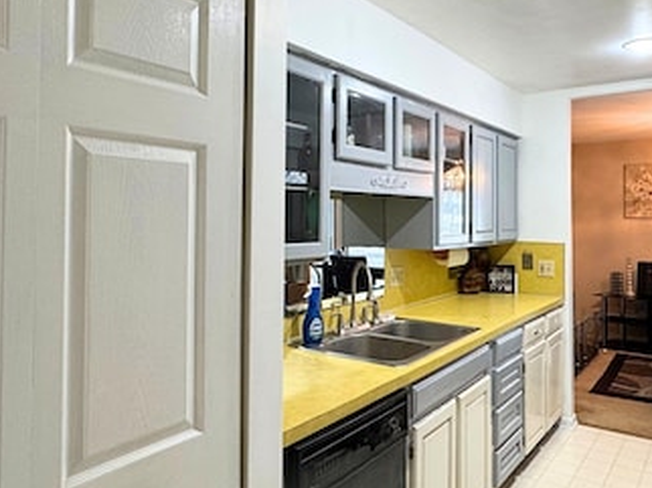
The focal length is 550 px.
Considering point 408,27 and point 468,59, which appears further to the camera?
point 468,59

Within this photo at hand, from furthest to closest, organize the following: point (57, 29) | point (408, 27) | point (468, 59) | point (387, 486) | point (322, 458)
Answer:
point (468, 59), point (408, 27), point (387, 486), point (322, 458), point (57, 29)

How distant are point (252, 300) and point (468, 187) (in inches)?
85.9

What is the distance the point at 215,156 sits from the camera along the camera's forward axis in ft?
3.82

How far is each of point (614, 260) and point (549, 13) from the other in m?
4.72

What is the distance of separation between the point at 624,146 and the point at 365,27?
510 centimetres

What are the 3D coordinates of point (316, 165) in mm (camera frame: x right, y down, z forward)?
(-29, -283, 1939)

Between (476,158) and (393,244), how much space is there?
0.82 metres

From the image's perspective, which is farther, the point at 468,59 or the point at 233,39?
the point at 468,59

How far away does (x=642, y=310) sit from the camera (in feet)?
19.1

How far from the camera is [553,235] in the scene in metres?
3.78

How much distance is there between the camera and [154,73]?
1.04 m

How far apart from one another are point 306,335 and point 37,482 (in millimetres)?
1486

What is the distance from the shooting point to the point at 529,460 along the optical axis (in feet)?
10.7

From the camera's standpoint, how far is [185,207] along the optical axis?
1.11m

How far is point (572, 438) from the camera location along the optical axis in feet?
11.8

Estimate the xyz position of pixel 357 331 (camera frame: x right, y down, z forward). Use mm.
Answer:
(156, 410, 2672)

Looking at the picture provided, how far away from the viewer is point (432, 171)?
2.72 metres

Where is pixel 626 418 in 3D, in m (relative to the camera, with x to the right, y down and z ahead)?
(2.14, 1.23, 3.92)

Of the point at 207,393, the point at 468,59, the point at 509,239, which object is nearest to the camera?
the point at 207,393

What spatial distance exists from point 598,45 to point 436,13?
980mm

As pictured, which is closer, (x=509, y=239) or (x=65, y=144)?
(x=65, y=144)

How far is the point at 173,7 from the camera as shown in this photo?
107 cm
